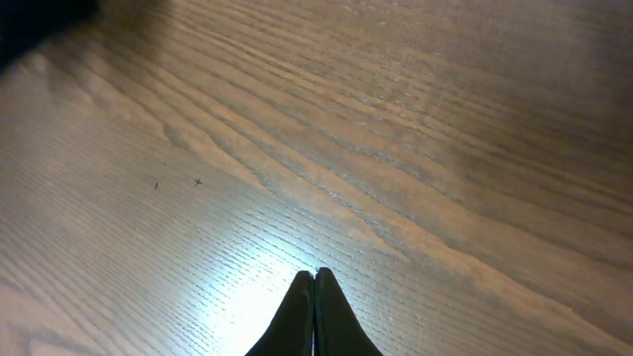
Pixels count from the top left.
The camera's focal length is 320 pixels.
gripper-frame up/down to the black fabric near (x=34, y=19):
8 cm up.
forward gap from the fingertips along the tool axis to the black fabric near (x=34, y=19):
26 cm.
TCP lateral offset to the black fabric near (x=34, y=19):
27 cm left.
